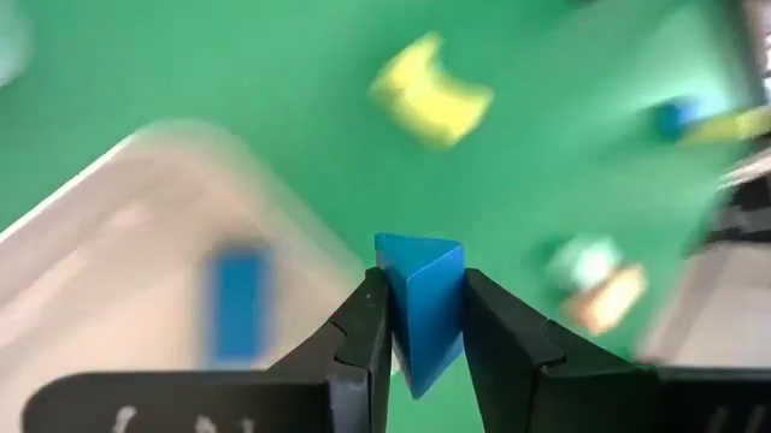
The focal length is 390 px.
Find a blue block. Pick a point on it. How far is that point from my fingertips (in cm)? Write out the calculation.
Where the fingertips would meet: pixel (424, 288), depth ≈ 11.0 cm
Blue block: pixel (422, 262), depth ≈ 9.0 cm
Forward = object depth - fingertip depth = 9.0 - 11.0 = -2.0 cm
Right of the fingertips ≈ -0.2 cm
Down from the fingertips ≈ -0.9 cm
Total distance = √(forward² + right² + down²) = √((-2.0)² + (-0.2)² + (-0.9)²) = 2.2 cm
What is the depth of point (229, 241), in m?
0.212
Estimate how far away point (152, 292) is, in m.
0.194
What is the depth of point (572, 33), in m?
0.346
